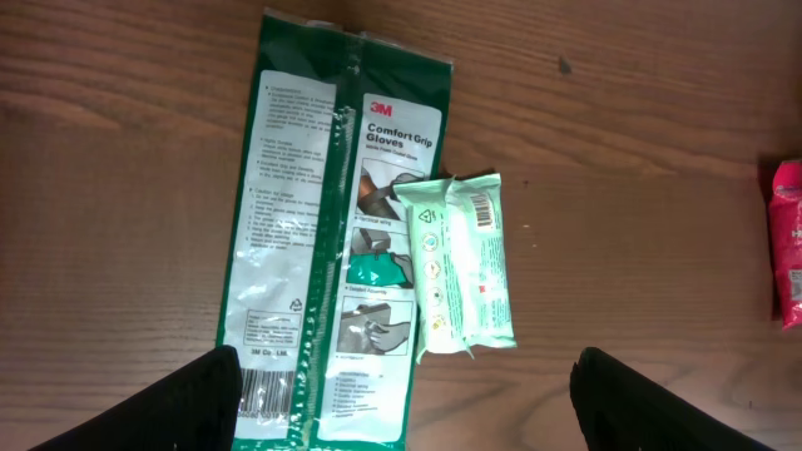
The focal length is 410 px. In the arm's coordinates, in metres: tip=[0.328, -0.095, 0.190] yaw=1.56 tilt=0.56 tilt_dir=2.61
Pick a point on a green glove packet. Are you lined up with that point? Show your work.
Green glove packet: at (301, 226)
Spot straight below the gripper: (319, 282)
Offset right in the picture: about -0.012 m
Offset up in the picture: about 0.038 m
Picture right, in the arm's axes = (cos(yaw), sin(yaw)) = (cos(1.56), sin(1.56)) = (0.011, 1.000)
Picture up, in the arm's axes = (-sin(yaw), cos(yaw)) = (-1.000, 0.011)
Move = offset right * picture right + offset up * picture up = -0.012 * (0.011, 1.000) + 0.038 * (-1.000, 0.011) = (-0.038, -0.012) m
Goal = tip + move = (0.328, -0.095) + (-0.038, -0.012) = (0.290, -0.107) m
Length of the move = sqrt((-0.038)^2 + (-0.012)^2) = 0.040 m
Lined up (within 0.02 m)? 0.040 >= 0.02, so no
